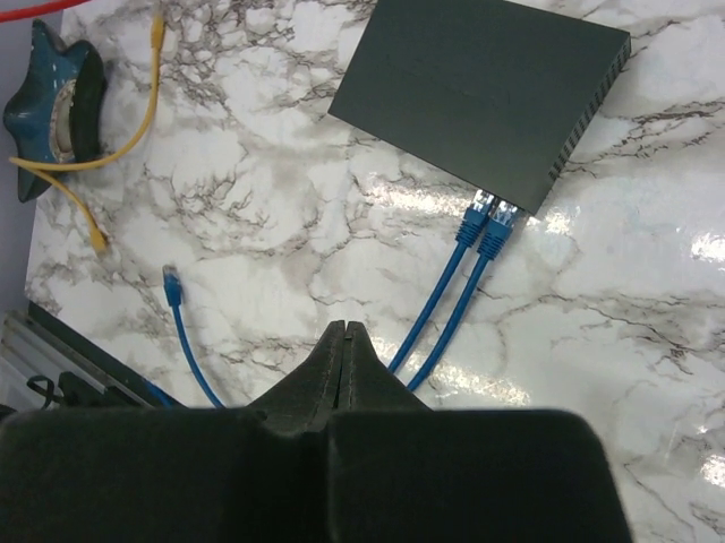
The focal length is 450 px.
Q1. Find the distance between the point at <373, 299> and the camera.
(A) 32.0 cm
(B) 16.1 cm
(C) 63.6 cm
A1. A

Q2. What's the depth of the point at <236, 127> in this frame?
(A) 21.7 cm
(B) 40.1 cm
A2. B

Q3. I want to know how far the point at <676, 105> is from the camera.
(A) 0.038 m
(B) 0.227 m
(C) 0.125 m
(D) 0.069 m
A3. B

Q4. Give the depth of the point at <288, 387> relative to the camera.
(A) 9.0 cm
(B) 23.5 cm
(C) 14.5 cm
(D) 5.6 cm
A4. A

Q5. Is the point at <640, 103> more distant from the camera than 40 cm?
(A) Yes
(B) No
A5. B

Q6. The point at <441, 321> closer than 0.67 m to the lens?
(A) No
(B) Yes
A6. B

